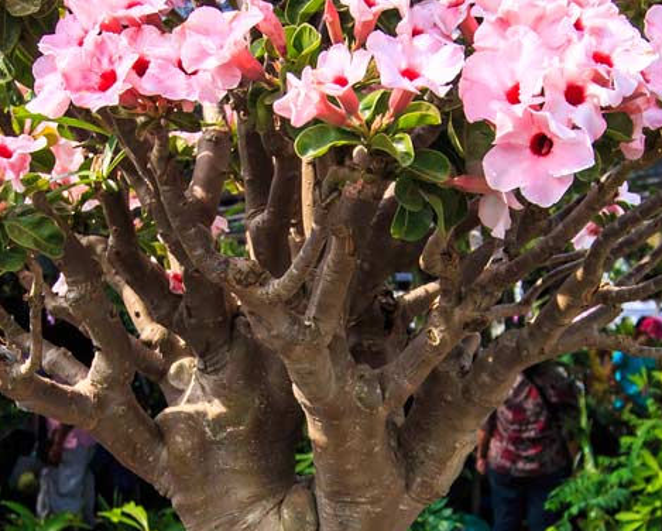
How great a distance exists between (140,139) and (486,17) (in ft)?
1.65

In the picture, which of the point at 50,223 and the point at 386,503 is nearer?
the point at 50,223

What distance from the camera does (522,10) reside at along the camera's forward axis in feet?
4.44

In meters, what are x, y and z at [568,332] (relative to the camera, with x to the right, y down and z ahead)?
(0.38, 0.11, 1.95)

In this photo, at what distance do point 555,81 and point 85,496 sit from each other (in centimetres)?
512

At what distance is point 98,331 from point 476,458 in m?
4.07

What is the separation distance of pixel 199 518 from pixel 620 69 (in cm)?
111

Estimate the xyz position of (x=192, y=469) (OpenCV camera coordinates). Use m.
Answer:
(-0.23, 0.34, 2.01)

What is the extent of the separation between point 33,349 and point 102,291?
0.51 ft

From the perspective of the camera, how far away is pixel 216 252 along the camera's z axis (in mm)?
1714

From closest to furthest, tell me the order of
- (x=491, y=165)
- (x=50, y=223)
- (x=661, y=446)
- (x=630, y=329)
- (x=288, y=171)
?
(x=491, y=165), (x=50, y=223), (x=288, y=171), (x=630, y=329), (x=661, y=446)

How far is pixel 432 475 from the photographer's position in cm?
200

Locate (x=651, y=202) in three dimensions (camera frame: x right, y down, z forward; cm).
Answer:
(48, -9, 181)

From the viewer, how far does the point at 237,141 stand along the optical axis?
2009mm

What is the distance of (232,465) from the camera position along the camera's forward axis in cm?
203

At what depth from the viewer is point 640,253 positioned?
6353 millimetres

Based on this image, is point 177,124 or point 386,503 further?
point 386,503

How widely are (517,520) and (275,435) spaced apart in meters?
3.59

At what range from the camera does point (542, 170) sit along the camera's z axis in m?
1.30

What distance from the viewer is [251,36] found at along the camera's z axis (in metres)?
1.55

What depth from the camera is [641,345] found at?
2.03 metres

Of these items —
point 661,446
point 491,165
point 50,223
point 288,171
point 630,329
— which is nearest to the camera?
point 491,165
